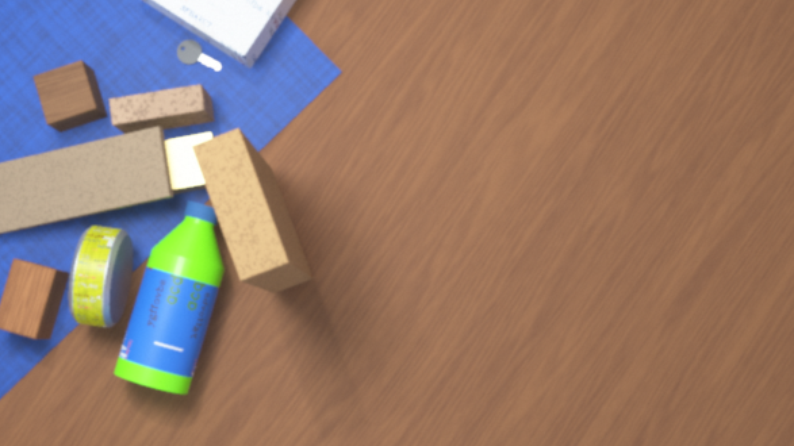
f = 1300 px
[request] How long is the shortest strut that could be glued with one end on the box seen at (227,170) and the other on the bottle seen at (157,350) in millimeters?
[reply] ~16 mm
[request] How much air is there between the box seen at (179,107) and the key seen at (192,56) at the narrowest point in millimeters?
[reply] ~24 mm
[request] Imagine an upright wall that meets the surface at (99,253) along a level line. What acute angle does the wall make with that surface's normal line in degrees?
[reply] ~25°
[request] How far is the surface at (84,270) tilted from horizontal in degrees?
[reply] ~2°
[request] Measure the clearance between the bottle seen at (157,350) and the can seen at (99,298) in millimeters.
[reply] ~11 mm
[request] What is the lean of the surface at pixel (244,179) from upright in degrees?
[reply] ~90°
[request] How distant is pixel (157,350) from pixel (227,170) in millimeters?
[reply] ~223 mm
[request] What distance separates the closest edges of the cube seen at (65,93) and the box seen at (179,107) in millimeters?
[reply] ~15 mm
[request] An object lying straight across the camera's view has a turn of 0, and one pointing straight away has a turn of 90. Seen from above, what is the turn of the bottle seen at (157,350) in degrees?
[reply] ~74°
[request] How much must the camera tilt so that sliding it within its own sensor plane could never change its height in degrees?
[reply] ~5°
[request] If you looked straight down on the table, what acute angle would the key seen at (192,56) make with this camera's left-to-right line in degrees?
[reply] ~20°
